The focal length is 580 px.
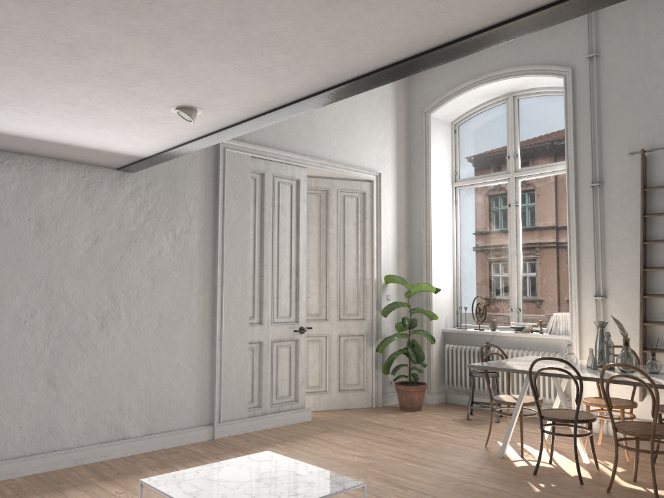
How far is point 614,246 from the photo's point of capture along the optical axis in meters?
5.77

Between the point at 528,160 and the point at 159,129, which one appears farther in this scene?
the point at 528,160

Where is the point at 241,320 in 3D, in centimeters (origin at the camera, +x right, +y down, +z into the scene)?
(-91, 67, 580)

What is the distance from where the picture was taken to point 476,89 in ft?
23.2

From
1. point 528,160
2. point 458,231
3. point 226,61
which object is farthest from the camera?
point 458,231

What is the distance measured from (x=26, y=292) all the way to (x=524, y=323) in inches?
204

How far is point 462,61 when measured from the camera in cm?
722

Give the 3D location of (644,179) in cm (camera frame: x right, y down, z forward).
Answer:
(300, -72, 553)

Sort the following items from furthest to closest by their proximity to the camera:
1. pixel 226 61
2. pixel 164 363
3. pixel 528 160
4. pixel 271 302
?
pixel 528 160, pixel 271 302, pixel 164 363, pixel 226 61

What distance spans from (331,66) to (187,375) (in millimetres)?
3571

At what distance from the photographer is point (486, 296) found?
291 inches

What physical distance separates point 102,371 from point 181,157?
2049mm

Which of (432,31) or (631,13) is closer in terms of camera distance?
(432,31)

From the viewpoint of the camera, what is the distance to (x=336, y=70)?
9.14 feet

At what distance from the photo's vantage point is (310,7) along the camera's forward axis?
2.18m

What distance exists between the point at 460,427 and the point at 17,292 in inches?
171

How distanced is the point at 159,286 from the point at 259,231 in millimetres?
1279

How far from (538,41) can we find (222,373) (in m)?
5.00

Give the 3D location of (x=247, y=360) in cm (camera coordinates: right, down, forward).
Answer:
(-86, 108, 582)

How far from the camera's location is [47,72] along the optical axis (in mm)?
2823

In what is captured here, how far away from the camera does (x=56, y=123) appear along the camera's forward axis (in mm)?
3669

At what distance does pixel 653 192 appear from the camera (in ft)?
18.1

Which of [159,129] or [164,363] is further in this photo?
[164,363]
